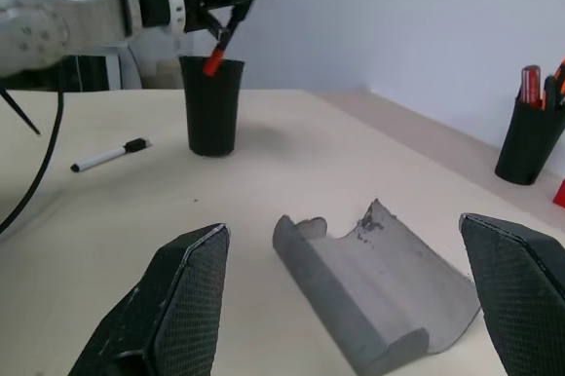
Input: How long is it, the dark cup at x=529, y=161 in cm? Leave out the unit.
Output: 11.5
